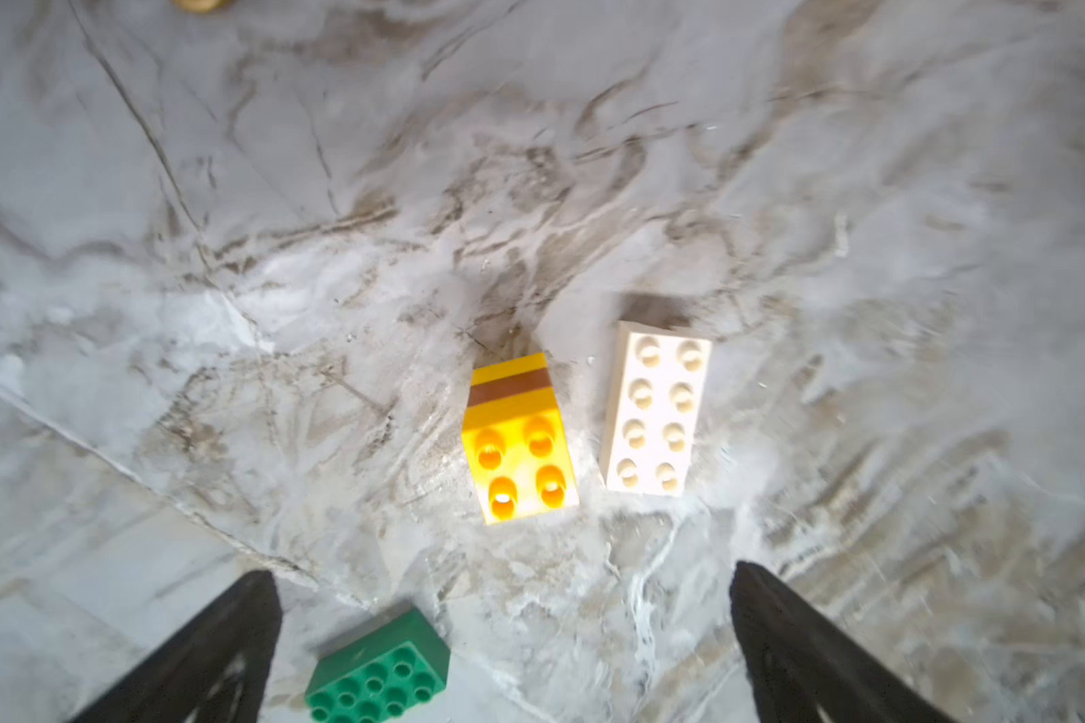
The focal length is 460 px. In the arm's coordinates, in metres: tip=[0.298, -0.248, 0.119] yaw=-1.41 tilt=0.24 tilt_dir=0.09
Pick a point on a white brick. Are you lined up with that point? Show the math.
White brick: pixel (657, 409)
Where the gripper would land: (501, 461)
Offset right in the picture ~ 0.063 m
Offset up in the picture ~ 0.000 m
Picture right, in the arm's axes = (cos(yaw), sin(yaw)) = (cos(-1.41), sin(-1.41)) = (0.160, -0.987)
Picture up, in the arm's axes = (-sin(yaw), cos(yaw)) = (0.987, 0.160)
Move = offset right * picture right + offset up * picture up = 0.063 * (0.160, -0.987) + 0.000 * (0.987, 0.160) = (0.010, -0.062) m
Goal = tip + move = (0.298, -0.248) + (0.010, -0.062) = (0.308, -0.310) m
Distance to move = sqrt(0.010**2 + (-0.062)**2) = 0.063 m
Lined up (within 0.02 m)? 0.063 >= 0.02, so no
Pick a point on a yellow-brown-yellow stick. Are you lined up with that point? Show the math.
Yellow-brown-yellow stick: pixel (521, 438)
Where the gripper would land: (501, 461)
Offset right in the picture ~ 0.007 m
Offset up in the picture ~ 0.007 m
Picture right, in the arm's axes = (cos(yaw), sin(yaw)) = (cos(-1.41), sin(-1.41)) = (0.160, -0.987)
Picture up, in the arm's axes = (-sin(yaw), cos(yaw)) = (0.987, 0.160)
Move = offset right * picture right + offset up * picture up = 0.007 * (0.160, -0.987) + 0.007 * (0.987, 0.160) = (0.008, -0.006) m
Goal = tip + move = (0.298, -0.248) + (0.008, -0.006) = (0.306, -0.254) m
Distance to move = sqrt(0.008**2 + (-0.006)**2) = 0.010 m
Lined up (within 0.02 m)? 0.010 < 0.02, so yes
